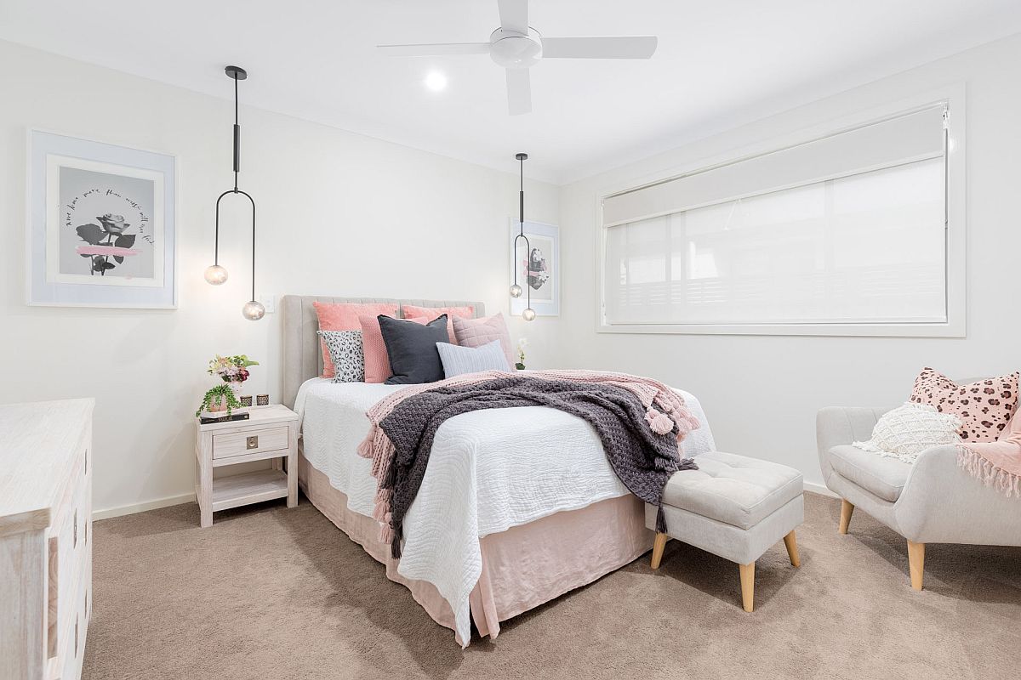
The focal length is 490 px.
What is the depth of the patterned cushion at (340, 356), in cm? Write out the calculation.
Opposite edges: (341, 330), (341, 383)
Real size ~ 32.8 cm
Size in the image = 383 - 330 = 53 px
Depth = focal length * real size / size in the image = 490 * 32.8 / 53 = 303.2 cm
